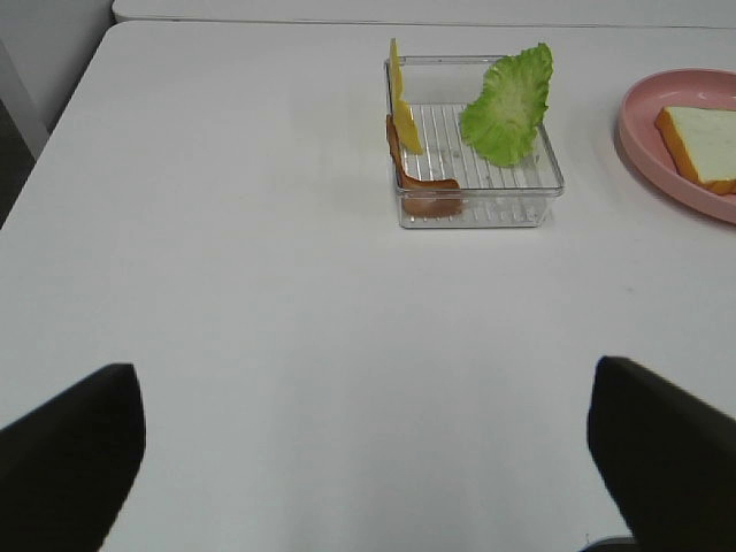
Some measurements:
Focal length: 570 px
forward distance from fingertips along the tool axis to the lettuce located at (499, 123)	16.4 inches
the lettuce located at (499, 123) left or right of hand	right
